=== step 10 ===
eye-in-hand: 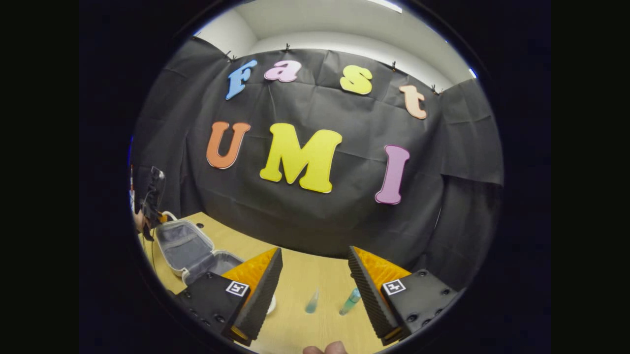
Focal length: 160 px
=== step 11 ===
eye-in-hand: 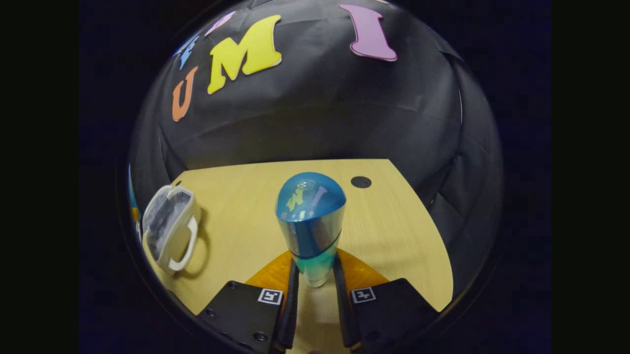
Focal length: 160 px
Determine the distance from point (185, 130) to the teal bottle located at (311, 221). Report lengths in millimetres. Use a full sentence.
Measured in 3D, the distance from point (185, 130) to the teal bottle located at (311, 221) is 826 millimeters.
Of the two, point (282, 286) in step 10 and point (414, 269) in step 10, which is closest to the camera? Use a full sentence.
From the camera's viewpoint, the closer of point (282, 286) in step 10 and point (414, 269) in step 10 is point (282, 286) in step 10.
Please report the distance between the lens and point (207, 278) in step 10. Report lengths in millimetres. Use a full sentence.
Relative to the camera, point (207, 278) in step 10 sits at a depth of 67 millimeters.
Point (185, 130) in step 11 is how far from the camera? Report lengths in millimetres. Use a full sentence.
Point (185, 130) in step 11 lies at roughly 522 millimeters from the camera.
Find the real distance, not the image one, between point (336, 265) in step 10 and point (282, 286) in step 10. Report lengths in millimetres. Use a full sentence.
distance from point (336, 265) in step 10 to point (282, 286) in step 10 is roughly 307 millimeters
